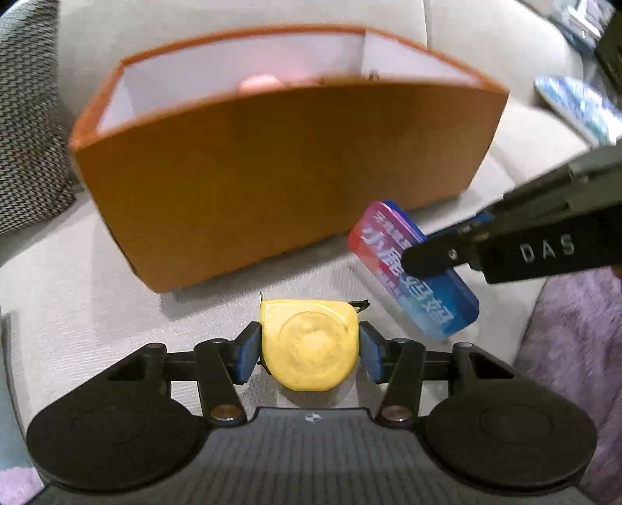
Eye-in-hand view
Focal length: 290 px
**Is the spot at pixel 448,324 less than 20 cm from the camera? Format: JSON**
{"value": true}

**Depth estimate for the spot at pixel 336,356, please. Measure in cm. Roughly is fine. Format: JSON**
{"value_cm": 14}

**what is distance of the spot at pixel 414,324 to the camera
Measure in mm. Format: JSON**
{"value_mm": 200}

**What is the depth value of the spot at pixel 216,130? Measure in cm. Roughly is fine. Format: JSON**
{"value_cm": 11}

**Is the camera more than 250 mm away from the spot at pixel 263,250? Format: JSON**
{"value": false}

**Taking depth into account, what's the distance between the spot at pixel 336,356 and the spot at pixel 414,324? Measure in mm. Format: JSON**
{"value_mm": 88}

